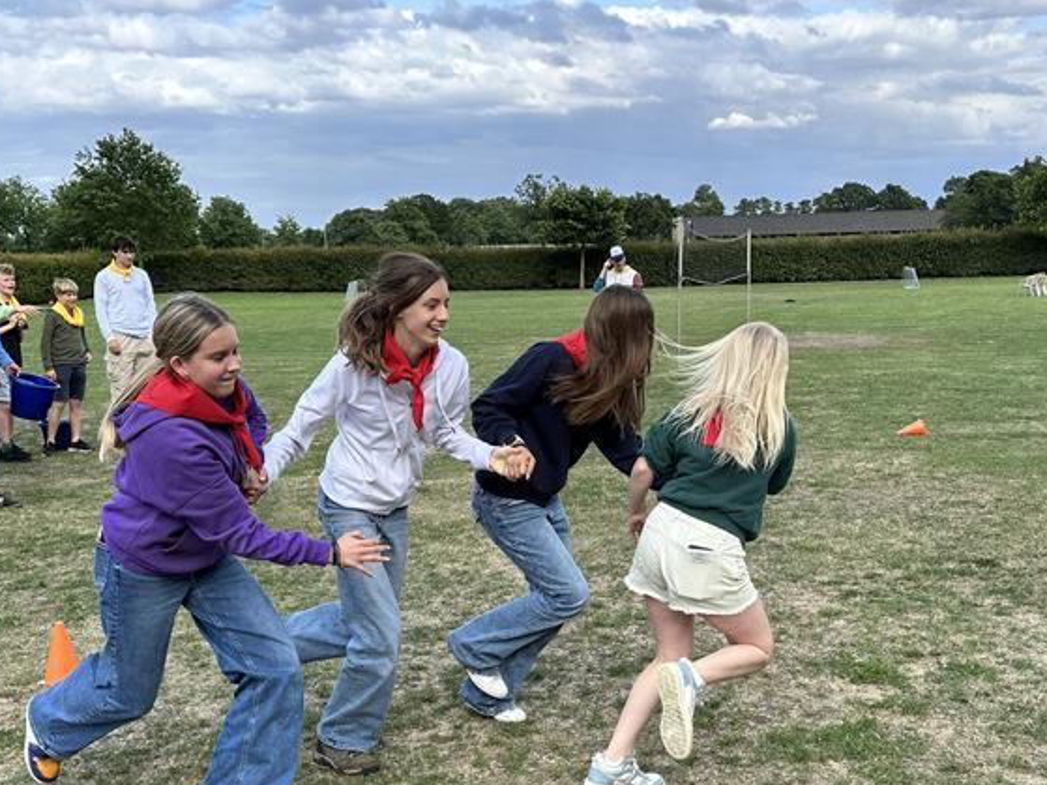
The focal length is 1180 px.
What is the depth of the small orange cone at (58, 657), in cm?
539.5
